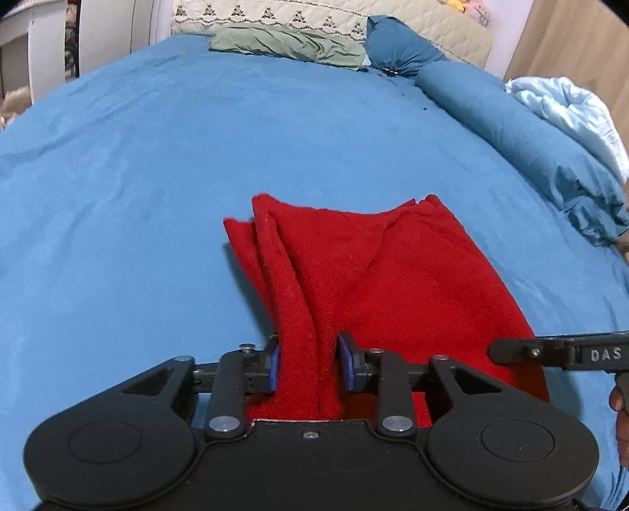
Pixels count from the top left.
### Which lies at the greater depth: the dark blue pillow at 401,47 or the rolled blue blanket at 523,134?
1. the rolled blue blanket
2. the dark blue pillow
2. the dark blue pillow

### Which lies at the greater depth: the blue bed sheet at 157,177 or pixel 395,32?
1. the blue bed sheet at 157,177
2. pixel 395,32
2. pixel 395,32

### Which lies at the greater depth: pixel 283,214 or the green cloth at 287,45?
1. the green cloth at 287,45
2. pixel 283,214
1. the green cloth at 287,45

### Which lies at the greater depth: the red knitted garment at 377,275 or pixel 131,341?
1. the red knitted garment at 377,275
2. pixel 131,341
1. the red knitted garment at 377,275

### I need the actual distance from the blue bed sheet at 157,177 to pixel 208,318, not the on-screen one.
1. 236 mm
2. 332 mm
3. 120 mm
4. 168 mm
4. 168 mm

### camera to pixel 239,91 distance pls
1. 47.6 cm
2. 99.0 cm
1. 47.6 cm

